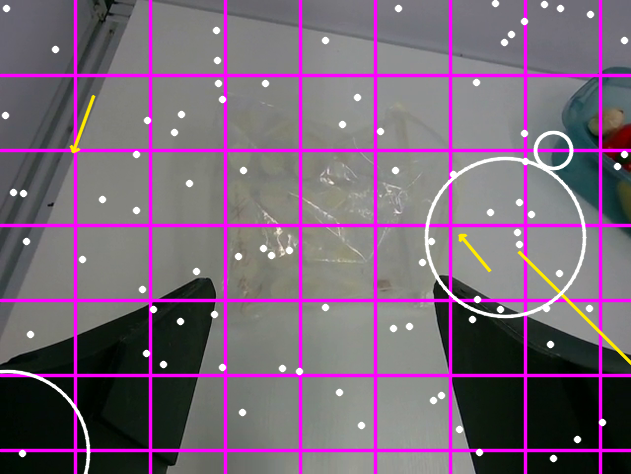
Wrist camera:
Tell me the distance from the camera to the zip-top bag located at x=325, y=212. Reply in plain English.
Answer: From the viewpoint of this photo, the zip-top bag located at x=325, y=212 is 47.7 centimetres away.
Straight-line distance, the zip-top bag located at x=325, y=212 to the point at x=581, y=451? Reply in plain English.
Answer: The vector from the zip-top bag located at x=325, y=212 to the point at x=581, y=451 has a length of 41.9 centimetres.
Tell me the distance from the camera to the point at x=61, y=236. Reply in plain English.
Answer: From the lens, the point at x=61, y=236 is about 40.9 centimetres away.
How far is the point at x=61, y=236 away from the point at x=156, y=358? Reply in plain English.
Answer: In the real scene, the point at x=61, y=236 and the point at x=156, y=358 are separated by 39.1 centimetres, point to point.
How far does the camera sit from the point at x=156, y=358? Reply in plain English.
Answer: The distance from the camera to the point at x=156, y=358 is 9.9 centimetres.
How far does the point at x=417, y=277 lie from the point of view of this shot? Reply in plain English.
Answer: Along the camera's viewing axis, the point at x=417, y=277 is 45.7 centimetres out.
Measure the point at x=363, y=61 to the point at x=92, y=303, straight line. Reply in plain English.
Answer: The 3D distance between the point at x=363, y=61 and the point at x=92, y=303 comes to 52.2 centimetres.
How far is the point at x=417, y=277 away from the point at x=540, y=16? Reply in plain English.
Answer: The direct distance between the point at x=417, y=277 and the point at x=540, y=16 works out to 51.9 centimetres.
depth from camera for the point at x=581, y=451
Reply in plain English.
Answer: The photo places the point at x=581, y=451 at a depth of 6.5 centimetres.
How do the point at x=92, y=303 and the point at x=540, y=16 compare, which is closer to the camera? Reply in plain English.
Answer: Of the point at x=92, y=303 and the point at x=540, y=16, the lower depth value goes to the point at x=92, y=303.
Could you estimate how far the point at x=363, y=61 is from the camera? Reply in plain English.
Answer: Looking through the camera, the point at x=363, y=61 is about 62.6 centimetres away.
